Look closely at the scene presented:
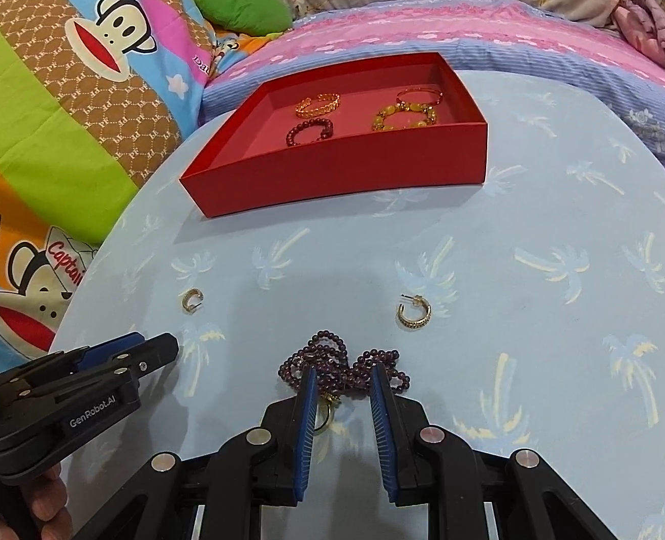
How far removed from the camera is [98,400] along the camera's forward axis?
95 mm

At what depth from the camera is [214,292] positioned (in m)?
0.216

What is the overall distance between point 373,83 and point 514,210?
0.285m

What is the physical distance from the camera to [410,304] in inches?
6.60

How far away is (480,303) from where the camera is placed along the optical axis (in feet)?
0.508

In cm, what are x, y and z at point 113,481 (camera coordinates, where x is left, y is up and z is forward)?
(15.3, -13.9, 13.9)

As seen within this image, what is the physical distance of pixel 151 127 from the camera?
416mm

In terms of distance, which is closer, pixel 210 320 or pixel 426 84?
pixel 210 320

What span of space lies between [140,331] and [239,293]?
0.096 m

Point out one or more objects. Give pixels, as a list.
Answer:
- garnet bead necklace (340, 364)

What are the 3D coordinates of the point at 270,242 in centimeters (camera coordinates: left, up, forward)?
(4.6, 2.0, 23.0)

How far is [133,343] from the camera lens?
18.6 cm

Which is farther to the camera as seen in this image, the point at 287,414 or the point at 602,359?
the point at 602,359

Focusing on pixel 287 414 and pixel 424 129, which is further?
pixel 424 129

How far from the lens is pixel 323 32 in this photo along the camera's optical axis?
0.669 metres

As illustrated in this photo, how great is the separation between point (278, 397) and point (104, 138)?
0.459m

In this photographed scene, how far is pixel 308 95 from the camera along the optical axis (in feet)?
1.286

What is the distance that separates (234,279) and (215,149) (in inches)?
6.08
